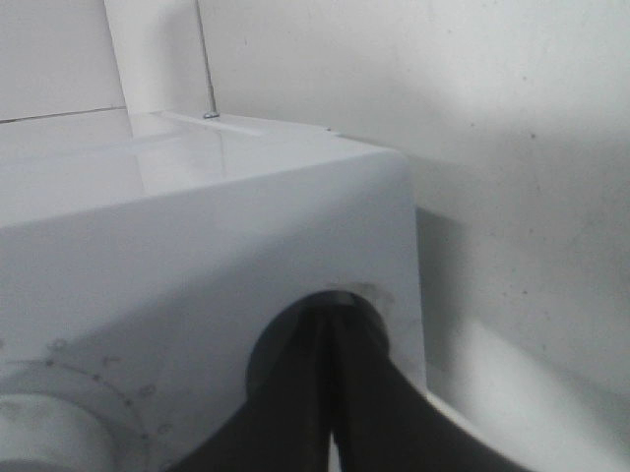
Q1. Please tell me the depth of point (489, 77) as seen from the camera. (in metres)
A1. 0.108 m

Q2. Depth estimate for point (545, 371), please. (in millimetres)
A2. 110 mm

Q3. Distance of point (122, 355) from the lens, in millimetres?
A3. 91 mm

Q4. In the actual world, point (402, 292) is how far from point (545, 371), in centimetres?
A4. 3.5 cm

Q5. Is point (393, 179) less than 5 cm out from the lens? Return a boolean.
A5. False

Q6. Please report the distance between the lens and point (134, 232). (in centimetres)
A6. 8.9 cm

